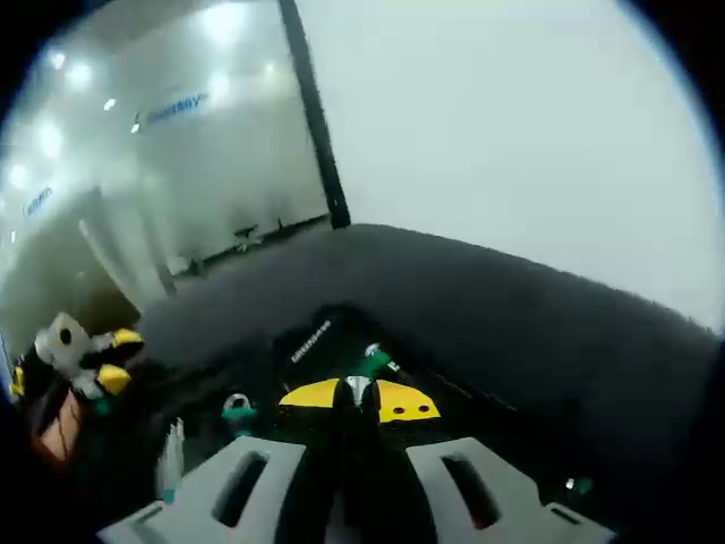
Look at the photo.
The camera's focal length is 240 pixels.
[request] How far off is the dark counter at (x=534, y=329) from whoever took this picture? Use a full sentence.
[reply] Judging by eye, the dark counter at (x=534, y=329) is 16.1 centimeters from the camera.
[request] From where this photo was taken, how far away is pixel (x=441, y=364)? Use a full sentence.
[reply] Looking through the camera, pixel (x=441, y=364) is about 14.9 centimeters away.
[request] Straight-line distance, the green-handled screwdriver at (x=380, y=363) to the dark counter at (x=534, y=329)? Use a full sentence.
[reply] The distance separating the green-handled screwdriver at (x=380, y=363) and the dark counter at (x=534, y=329) is roughly 13.5 centimeters.
[request] the depth at pixel (x=408, y=428)? Use a full sentence.
[reply] From the lens, pixel (x=408, y=428) is about 6.7 centimeters away.
[request] I need to know: is the green-handled screwdriver at (x=380, y=363) over 7 centimeters from the camera? Write 1 for yes and 0 for no.
[reply] 1
[request] From where this photo was taken, how far away is pixel (x=315, y=86)? Use a full sentence.
[reply] The camera sees pixel (x=315, y=86) at a depth of 57.5 centimeters.
